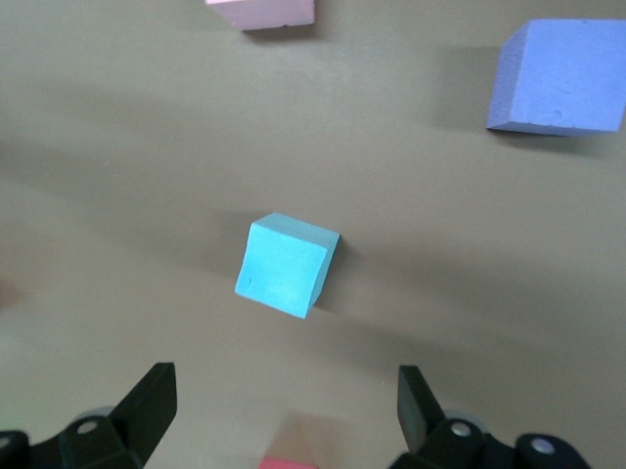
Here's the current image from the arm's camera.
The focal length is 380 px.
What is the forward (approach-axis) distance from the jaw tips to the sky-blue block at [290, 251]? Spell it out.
one hundred twenty-seven millimetres
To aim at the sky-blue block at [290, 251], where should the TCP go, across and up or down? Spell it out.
seven millimetres to the left / thirty-four millimetres up
